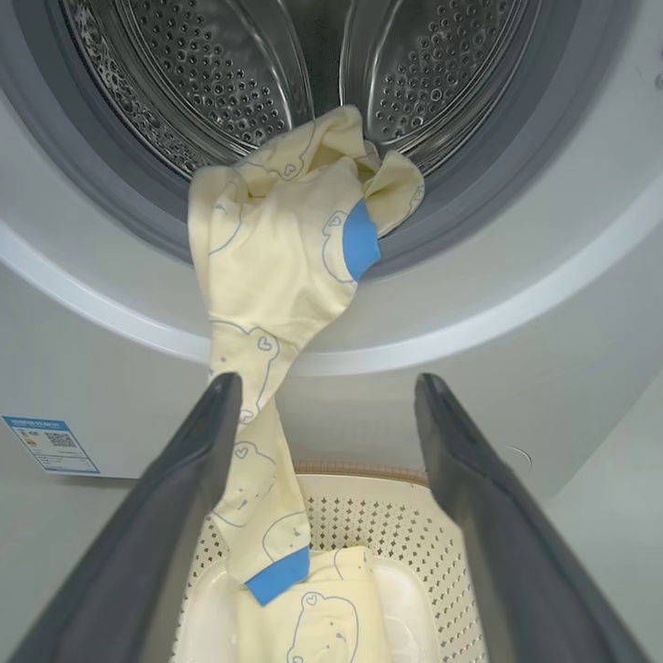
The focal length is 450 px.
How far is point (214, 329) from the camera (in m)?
0.287
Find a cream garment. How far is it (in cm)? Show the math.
Pixel: (322, 624)
Edges: (238, 604), (380, 604)
Apparent size = 380 - 238 = 142 px
Actual size ~ 12.8 cm
Depth = focal length * actual size / apparent size = 450 * 12.8 / 142 = 40.6 cm
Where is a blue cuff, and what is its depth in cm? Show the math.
Pixel: (285, 572)
Edges: (253, 594), (309, 558)
Apparent size = sqrt((309 - 253)**2 + (594 - 558)**2) = 67 px
Actual size ~ 5.6 cm
Depth = focal length * actual size / apparent size = 450 * 5.6 / 67 = 37.6 cm
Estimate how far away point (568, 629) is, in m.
0.053
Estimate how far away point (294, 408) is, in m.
0.389
